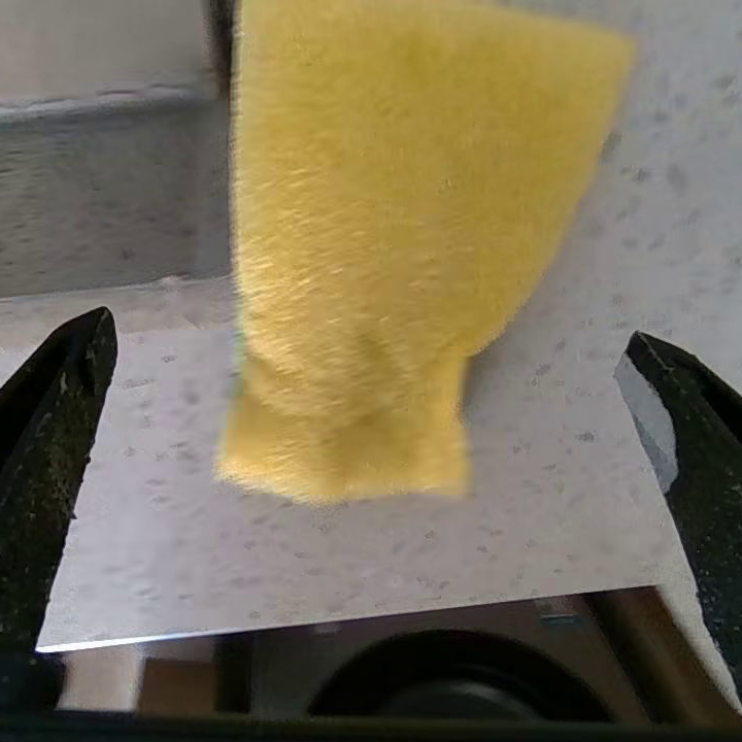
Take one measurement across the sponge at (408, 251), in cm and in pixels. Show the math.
Real size ≈ 5.7 cm
Edges: (232, 244), (553, 257)
Size in pixels = √((553 − 232)² + (257 − 244)²) = 321 px
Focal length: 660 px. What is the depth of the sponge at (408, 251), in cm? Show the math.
Depth = focal length × real size / size in pixels = 660 × 5.7 / 321 = 11.7 cm
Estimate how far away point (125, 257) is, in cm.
18.7
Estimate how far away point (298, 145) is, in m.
0.106
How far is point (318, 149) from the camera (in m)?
0.106
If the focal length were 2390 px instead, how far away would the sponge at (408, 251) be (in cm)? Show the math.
Depth = focal length × real size / size in pixels = 2390 × 5.7 / 321 = 42.4 cm
